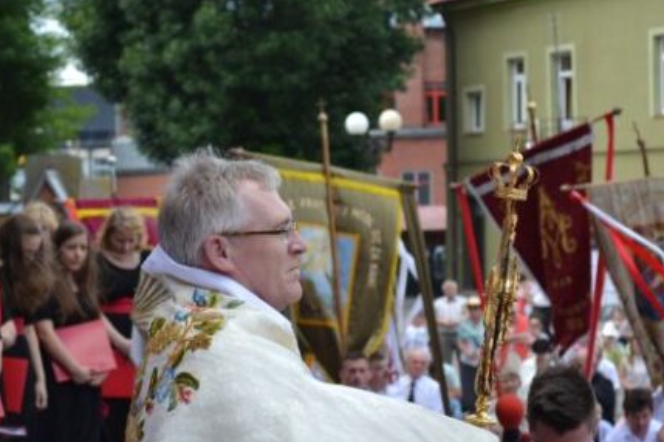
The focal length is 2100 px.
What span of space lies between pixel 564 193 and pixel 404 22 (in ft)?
125

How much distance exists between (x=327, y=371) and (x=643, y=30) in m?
39.4

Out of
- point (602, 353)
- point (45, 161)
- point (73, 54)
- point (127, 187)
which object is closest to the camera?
point (602, 353)

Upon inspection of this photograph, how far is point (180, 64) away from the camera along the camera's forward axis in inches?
1883

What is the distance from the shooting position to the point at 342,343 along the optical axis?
1118 cm

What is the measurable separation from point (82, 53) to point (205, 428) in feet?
159

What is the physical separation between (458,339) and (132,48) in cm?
2927

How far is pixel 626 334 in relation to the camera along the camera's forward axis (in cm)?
2230

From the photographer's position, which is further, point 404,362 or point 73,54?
point 73,54

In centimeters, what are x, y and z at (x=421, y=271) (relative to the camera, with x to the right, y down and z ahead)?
(47, 26, 1099)

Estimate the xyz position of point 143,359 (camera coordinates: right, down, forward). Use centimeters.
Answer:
(-34, 25, 379)

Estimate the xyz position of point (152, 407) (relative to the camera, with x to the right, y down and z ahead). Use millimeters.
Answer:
(-310, 322, 3623)

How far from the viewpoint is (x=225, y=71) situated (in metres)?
47.3

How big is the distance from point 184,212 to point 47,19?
173ft

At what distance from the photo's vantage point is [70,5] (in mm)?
52119

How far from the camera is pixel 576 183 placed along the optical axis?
41.0 ft

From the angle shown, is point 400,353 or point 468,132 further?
point 468,132

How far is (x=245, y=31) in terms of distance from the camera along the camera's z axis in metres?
48.1

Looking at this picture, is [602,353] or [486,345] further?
[602,353]

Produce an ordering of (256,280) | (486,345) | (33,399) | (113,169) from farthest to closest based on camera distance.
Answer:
(113,169) > (33,399) > (486,345) > (256,280)

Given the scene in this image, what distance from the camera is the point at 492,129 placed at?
56638mm

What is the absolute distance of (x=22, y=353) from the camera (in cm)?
1076

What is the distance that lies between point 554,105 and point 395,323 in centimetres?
4170
